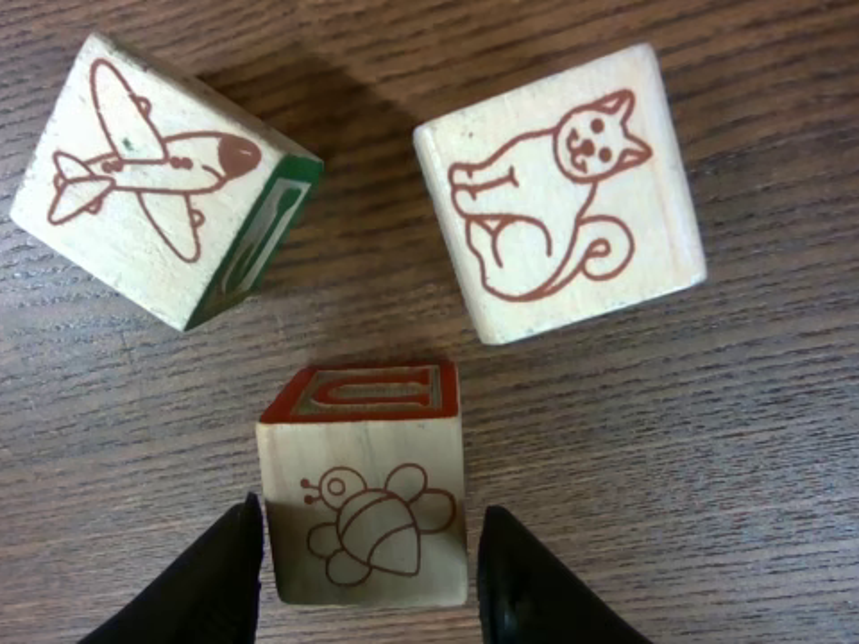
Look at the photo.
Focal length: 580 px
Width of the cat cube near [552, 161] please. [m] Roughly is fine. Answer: About 0.03 meters
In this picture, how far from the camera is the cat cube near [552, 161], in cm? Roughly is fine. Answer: About 7 centimeters
